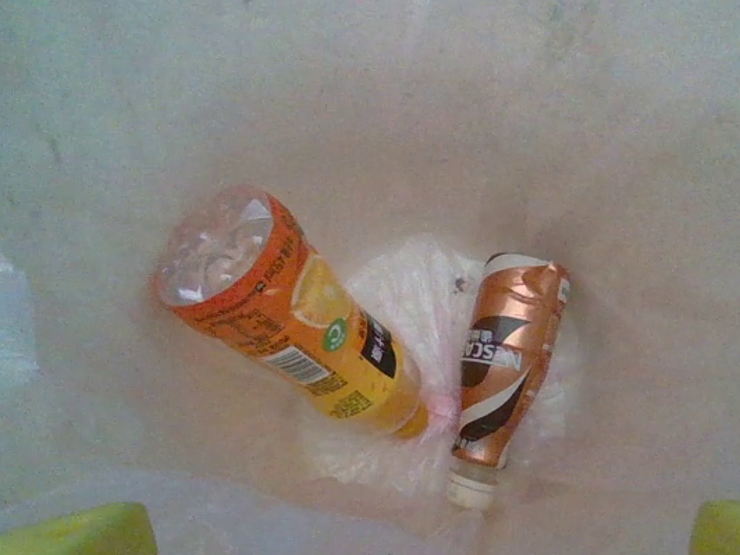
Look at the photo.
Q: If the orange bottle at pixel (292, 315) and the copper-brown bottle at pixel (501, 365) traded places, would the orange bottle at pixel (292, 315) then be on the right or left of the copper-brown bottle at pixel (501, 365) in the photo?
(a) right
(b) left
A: (a)
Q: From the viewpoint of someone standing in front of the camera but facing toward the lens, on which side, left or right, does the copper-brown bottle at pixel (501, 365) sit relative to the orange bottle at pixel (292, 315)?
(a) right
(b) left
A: (b)
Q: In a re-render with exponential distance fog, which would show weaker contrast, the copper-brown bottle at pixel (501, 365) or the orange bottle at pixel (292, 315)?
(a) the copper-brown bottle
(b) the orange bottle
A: (a)
